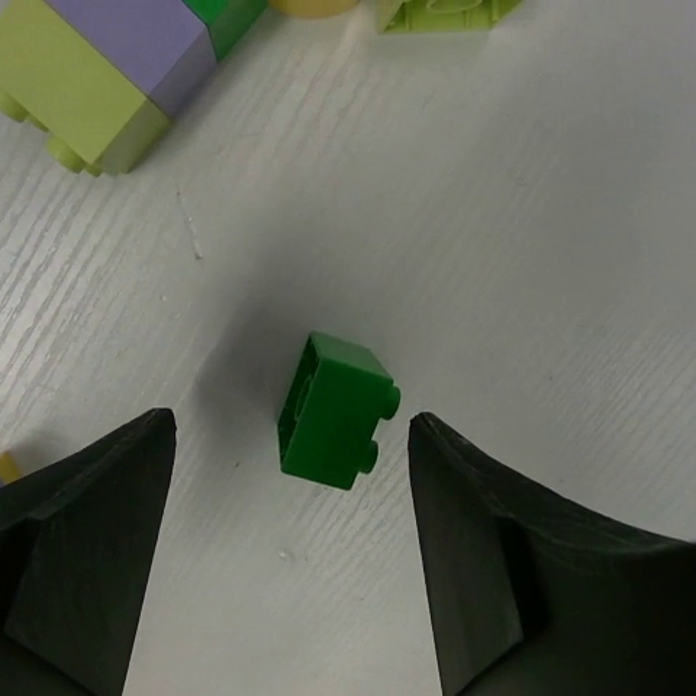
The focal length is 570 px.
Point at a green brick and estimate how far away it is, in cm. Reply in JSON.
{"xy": [51, 80], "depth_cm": 11.2}
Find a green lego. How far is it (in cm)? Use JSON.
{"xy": [341, 390], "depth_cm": 13.8}
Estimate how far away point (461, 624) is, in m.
0.093
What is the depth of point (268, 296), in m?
0.158
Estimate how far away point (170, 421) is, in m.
0.143
